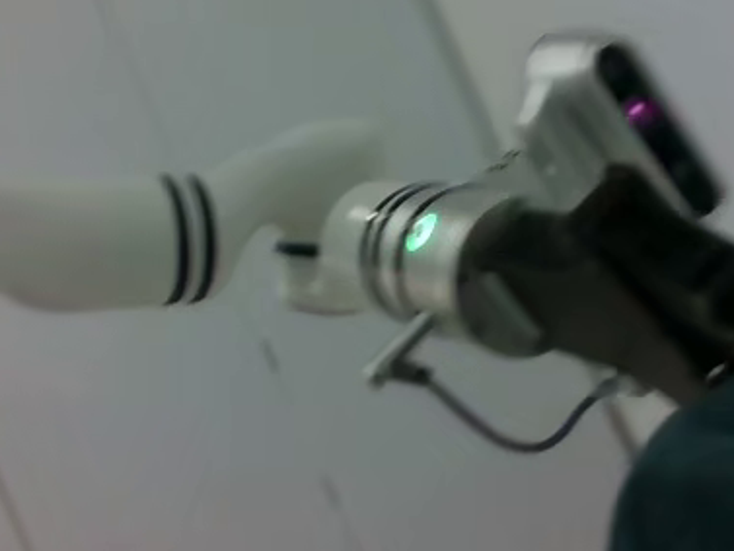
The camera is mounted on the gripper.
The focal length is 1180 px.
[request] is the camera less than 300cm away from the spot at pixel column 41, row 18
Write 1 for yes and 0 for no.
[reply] 1
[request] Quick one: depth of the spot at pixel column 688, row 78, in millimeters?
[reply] 896
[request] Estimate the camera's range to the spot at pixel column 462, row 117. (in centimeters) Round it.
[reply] 144
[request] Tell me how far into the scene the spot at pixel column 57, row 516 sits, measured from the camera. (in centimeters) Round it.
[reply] 143
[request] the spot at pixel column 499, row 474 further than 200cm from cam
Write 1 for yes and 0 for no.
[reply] 0
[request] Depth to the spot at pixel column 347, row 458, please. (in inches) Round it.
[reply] 56
